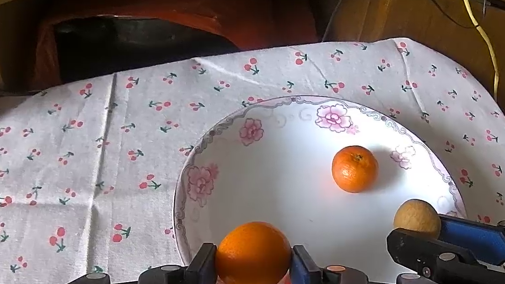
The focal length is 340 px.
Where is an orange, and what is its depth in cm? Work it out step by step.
Pixel: (254, 257)
Edges: (223, 281), (284, 234)
Size in pixels = √((284 - 223)² + (281 - 234)²) = 77 px
True size ≈ 3.4 cm
Distance from the camera = focal length × true size / size in pixels = 340 × 3.4 / 77 = 15.0 cm
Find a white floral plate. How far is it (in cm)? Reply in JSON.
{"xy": [207, 181], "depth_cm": 21.1}
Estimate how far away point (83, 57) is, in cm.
33.2
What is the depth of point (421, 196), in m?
0.221
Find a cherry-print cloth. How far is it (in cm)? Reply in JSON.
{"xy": [42, 158], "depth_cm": 23.8}
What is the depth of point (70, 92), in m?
0.284
